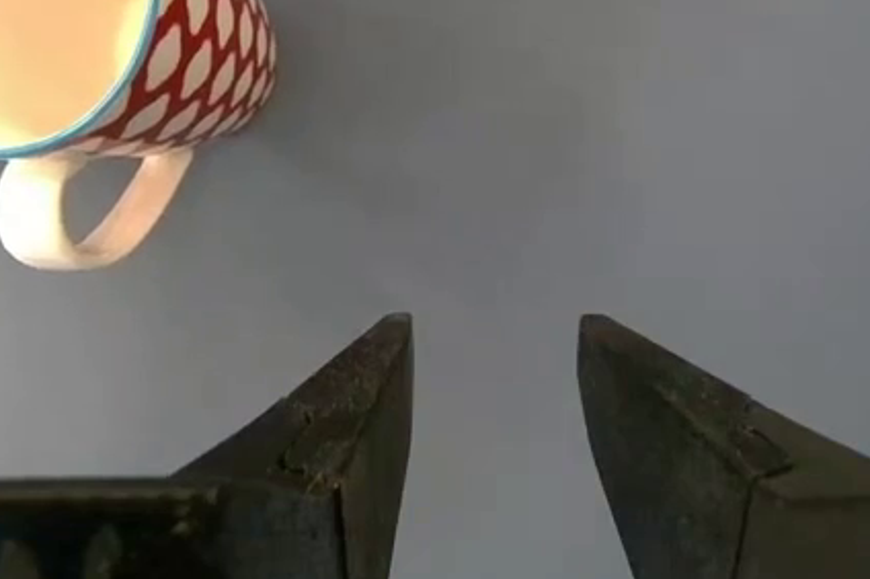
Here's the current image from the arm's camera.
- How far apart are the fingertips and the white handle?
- 0.124 metres
